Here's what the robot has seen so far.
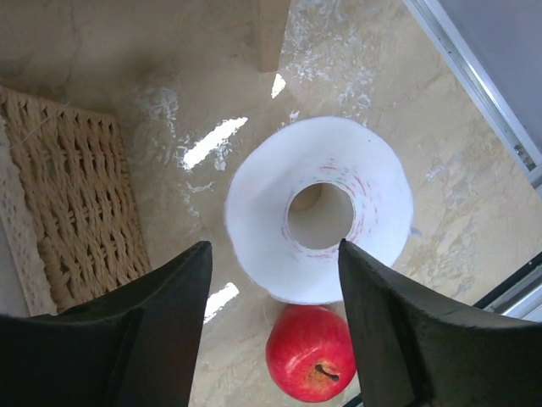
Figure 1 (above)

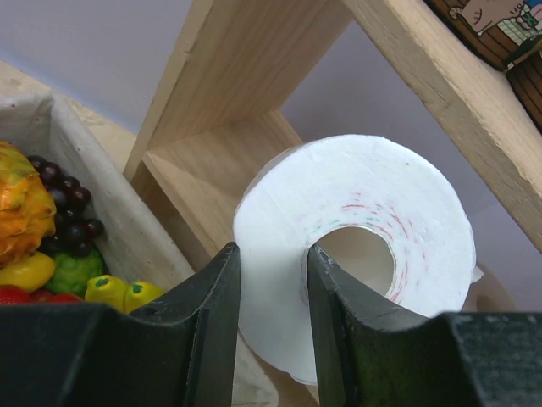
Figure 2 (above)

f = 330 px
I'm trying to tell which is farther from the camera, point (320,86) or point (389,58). point (320,86)
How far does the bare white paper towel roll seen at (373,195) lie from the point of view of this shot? 13.5 cm
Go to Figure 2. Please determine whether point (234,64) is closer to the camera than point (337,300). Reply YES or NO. NO
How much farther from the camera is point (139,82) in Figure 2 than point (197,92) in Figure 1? 20.9 cm
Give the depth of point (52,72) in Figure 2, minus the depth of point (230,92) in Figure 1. 21.7 cm
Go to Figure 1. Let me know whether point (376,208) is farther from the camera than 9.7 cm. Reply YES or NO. YES
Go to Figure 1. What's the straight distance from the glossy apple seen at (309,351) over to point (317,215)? 11.9 cm
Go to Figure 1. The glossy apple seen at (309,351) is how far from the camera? 25.6 cm
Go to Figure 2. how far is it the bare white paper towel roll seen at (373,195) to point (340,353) 7.8 cm
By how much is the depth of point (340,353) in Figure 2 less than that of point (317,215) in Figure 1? 13.3 cm
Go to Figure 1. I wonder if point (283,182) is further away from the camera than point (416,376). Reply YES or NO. YES
